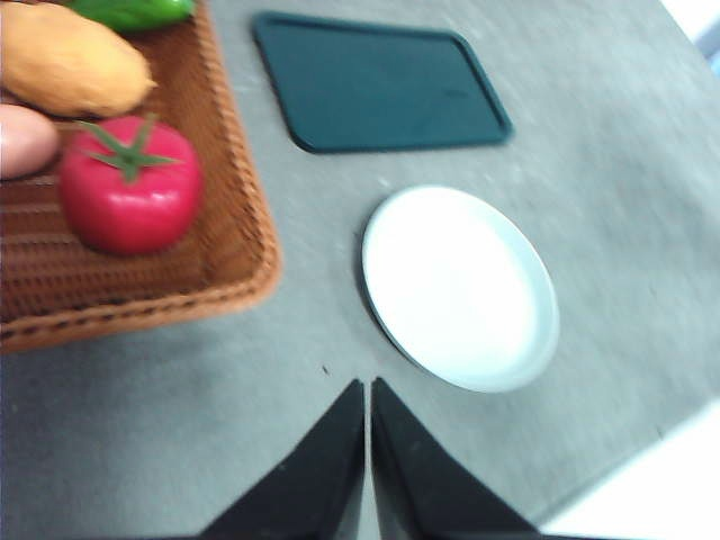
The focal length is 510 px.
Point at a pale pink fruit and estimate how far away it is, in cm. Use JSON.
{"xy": [24, 136], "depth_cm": 30.1}
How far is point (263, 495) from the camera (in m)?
0.076
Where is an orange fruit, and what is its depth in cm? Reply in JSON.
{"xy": [70, 62], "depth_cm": 31.4}
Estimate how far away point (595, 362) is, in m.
0.475
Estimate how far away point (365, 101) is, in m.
0.502
